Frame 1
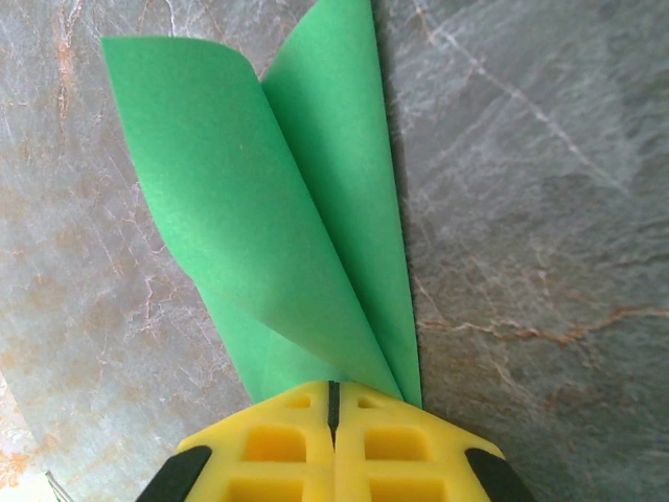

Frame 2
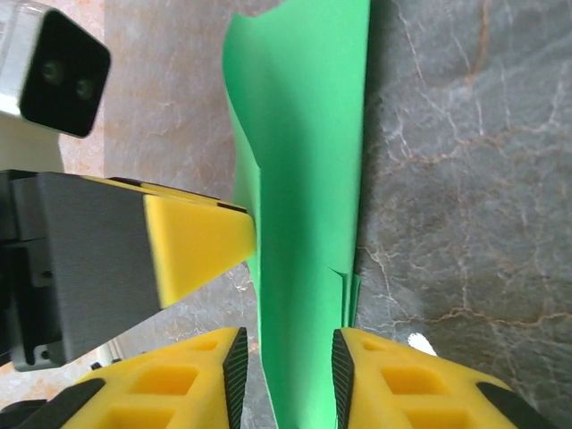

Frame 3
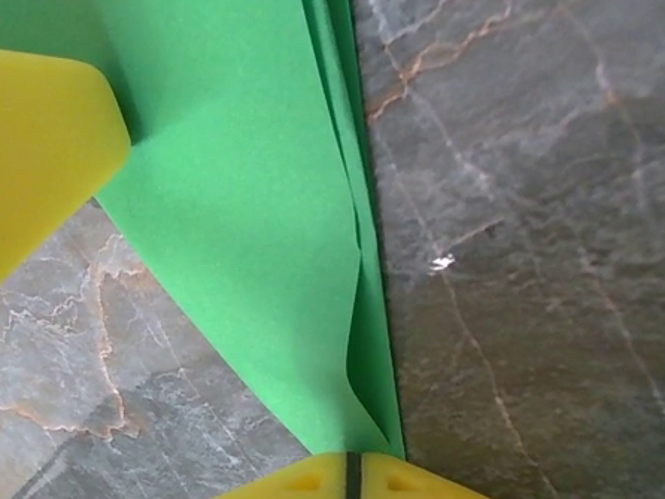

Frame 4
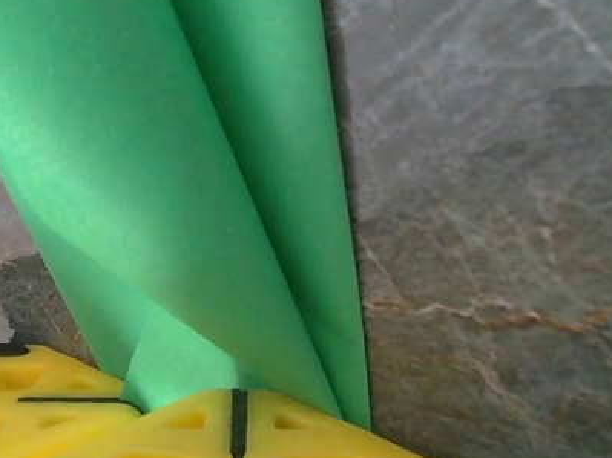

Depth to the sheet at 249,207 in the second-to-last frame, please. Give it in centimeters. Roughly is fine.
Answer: It's about 8 cm away.
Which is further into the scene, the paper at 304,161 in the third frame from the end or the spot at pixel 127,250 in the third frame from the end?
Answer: The paper at 304,161 in the third frame from the end is the farther one.
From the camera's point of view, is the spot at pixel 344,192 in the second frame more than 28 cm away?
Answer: no
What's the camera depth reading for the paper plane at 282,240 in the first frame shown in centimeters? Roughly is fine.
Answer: Roughly 6 cm.
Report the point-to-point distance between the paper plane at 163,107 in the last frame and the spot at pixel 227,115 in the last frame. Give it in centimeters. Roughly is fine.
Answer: Close to 1 cm.
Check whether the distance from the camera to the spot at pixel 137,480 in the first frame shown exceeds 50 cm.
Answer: no
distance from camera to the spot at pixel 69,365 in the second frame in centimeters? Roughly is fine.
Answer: About 65 cm from the camera.
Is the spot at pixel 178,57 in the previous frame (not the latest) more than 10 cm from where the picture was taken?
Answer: no
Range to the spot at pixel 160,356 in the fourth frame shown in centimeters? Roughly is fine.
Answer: Estimated at 10 cm.
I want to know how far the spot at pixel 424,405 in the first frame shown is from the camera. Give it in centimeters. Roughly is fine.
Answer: The camera is 8 cm from the spot at pixel 424,405 in the first frame shown.
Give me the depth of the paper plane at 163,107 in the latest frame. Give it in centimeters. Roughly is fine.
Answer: About 6 cm from the camera.
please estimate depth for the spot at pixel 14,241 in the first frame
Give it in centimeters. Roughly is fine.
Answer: I'd estimate 24 cm.
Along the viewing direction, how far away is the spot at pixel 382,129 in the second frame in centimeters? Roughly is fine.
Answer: I'd estimate 10 cm.
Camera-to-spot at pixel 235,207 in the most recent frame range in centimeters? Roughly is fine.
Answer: It's about 7 cm away.
